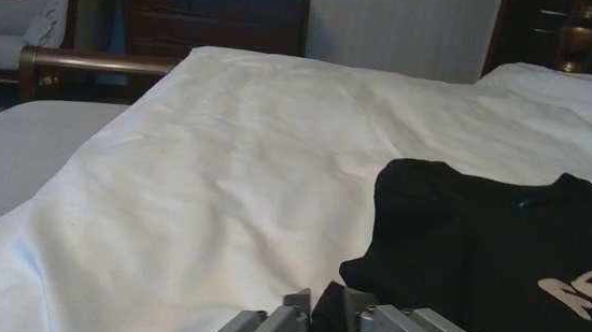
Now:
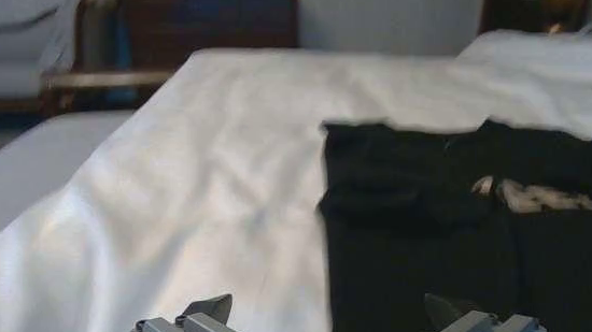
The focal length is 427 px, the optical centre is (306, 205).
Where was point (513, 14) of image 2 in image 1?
[523, 46]
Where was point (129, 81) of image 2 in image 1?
[122, 66]
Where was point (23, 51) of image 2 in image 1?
[9, 19]
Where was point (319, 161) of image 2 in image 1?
[366, 216]
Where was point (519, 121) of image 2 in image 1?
[587, 179]
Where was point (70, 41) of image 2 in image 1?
[62, 16]
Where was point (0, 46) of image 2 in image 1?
out of view
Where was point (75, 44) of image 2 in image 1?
[67, 20]
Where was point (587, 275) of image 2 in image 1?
out of view
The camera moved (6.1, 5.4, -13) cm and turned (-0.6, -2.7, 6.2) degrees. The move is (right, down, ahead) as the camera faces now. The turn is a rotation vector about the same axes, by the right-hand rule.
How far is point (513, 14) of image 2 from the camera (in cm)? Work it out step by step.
Match in image 1: (523, 46)
Lens distortion: small
With the camera's turn undone = (523, 46) rotated by (0.6, 2.7, -6.2) degrees = (530, 13)
Parallax in x = 530 - 513 = 17 px
Pixels from centre = 530 - 306 = 224 px
Depth = (focal length · move right - pixels from centre · move ahead) / parallax = (427 · 6.1 - 224 · (-13)) / 17 = (2604.7 - (-2912)) / 17 = 5516.7 / 17 = 324.5 cm
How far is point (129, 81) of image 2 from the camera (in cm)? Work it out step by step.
Match in image 1: (122, 66)
Lens distortion: small
With the camera's turn undone = (122, 66) rotated by (0.6, 2.7, -6.2) degrees = (131, 83)
Parallax in x = 131 - 129 = 2 px, too small to triangulate
Depth by eye ≈ 151.7 cm
